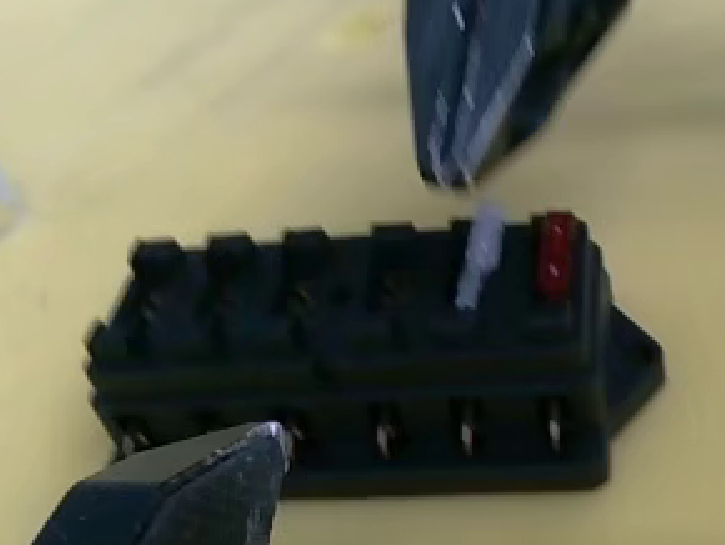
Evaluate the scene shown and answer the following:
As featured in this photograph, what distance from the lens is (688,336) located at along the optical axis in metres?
0.178

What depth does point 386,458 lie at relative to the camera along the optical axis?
168 millimetres

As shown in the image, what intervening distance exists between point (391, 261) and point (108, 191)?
0.369ft

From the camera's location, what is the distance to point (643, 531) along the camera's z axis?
14.8cm

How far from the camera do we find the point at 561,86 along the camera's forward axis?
0.135m

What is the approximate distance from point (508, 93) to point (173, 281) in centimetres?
8.2

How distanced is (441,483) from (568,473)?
0.072ft

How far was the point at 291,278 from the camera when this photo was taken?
177 mm

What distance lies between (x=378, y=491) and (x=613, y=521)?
4.1 cm

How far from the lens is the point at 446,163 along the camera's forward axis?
0.136m

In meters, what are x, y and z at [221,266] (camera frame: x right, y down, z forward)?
(-0.024, -0.001, 0.181)

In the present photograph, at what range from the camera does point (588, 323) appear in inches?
6.07

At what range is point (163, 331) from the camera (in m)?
0.175

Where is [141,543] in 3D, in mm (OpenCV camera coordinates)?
(-15, 19, 71)

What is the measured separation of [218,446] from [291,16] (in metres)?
0.251

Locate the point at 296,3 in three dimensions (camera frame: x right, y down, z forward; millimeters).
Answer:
(-20, -85, 331)

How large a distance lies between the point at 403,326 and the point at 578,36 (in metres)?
0.055

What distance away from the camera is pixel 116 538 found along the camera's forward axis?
0.234ft
